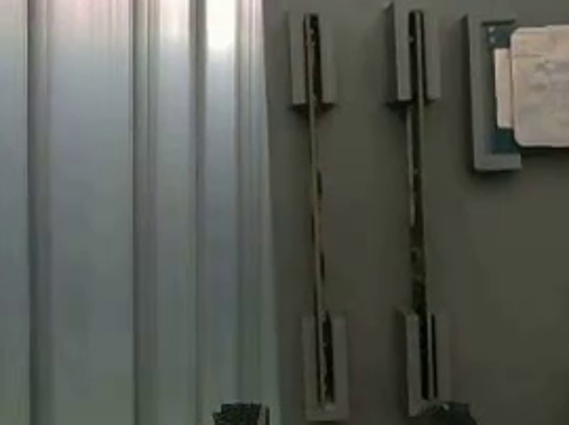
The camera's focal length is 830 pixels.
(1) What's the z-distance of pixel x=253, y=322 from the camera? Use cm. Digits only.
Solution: 31.7
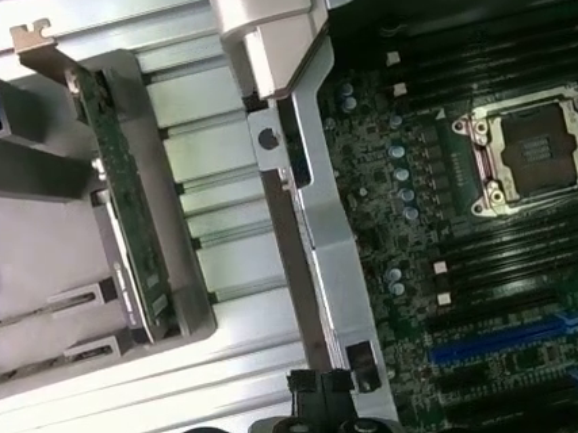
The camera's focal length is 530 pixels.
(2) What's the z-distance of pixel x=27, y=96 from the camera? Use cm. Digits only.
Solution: 35.9
